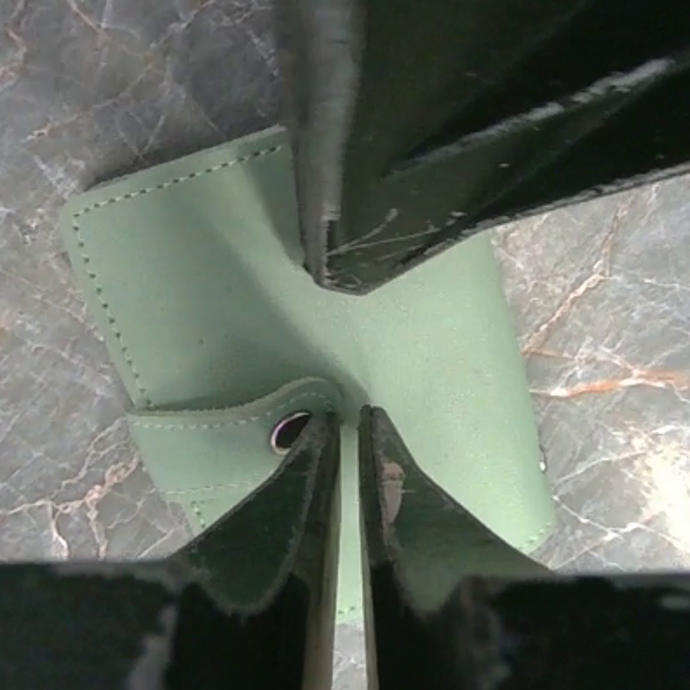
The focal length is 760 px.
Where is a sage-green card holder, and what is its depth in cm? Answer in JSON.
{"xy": [216, 276], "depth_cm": 14.8}
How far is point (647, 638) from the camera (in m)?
0.032
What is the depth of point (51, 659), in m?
0.031
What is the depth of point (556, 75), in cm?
8.5
